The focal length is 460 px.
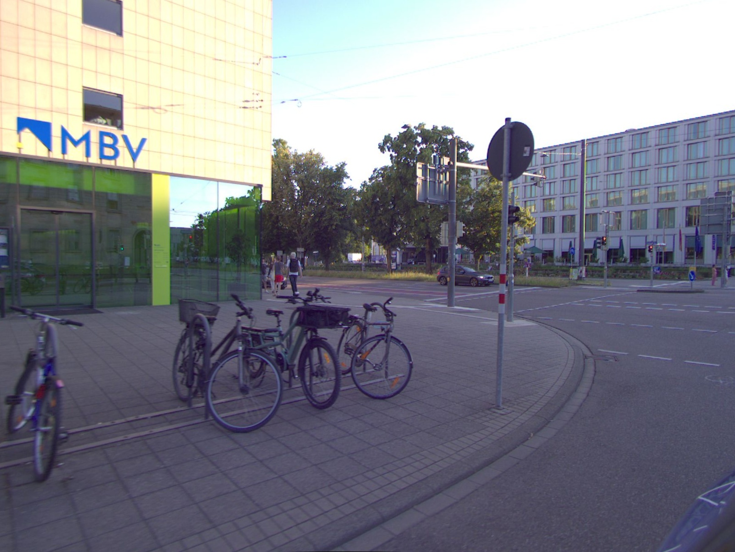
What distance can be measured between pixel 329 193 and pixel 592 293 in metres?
45.4

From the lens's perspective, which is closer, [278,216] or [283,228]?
[278,216]

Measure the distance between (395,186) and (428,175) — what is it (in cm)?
3277

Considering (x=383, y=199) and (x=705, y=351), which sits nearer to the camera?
(x=705, y=351)

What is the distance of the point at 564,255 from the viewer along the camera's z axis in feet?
265

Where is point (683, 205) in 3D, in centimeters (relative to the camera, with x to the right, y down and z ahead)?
(4825, -1046, 7218)

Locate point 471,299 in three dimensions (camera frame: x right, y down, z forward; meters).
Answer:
(4.77, 1.04, 21.44)

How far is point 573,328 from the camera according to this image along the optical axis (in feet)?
38.1

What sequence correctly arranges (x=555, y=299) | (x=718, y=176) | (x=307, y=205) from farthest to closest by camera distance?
(x=718, y=176), (x=307, y=205), (x=555, y=299)

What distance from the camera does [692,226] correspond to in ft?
234

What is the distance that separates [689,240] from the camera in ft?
236

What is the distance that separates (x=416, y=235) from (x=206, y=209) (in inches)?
1442

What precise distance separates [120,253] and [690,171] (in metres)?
82.0

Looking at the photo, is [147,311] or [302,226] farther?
[302,226]

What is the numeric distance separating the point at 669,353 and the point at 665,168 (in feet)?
263

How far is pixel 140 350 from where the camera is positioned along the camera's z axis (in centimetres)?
684

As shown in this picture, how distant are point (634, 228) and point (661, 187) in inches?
282

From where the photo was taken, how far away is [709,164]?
7014cm

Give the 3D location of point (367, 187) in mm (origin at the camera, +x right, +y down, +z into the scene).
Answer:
(-128, -9954, 53442)

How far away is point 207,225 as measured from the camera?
18.9 m

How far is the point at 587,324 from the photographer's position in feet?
39.8

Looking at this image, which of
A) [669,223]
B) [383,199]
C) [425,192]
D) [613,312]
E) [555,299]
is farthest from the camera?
[669,223]

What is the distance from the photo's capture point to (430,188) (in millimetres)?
17681
